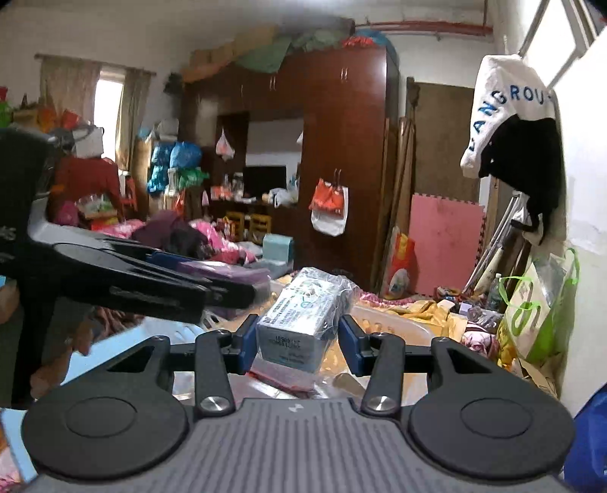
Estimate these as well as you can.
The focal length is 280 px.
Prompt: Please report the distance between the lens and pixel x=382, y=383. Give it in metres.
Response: about 0.066 m

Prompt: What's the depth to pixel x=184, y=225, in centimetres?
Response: about 130.6 cm

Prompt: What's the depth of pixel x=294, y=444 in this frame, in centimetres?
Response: about 4.5 cm

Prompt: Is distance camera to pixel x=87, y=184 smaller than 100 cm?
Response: no

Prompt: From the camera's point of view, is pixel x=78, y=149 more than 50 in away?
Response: yes

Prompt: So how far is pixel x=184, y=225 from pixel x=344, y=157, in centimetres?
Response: about 156.1 cm

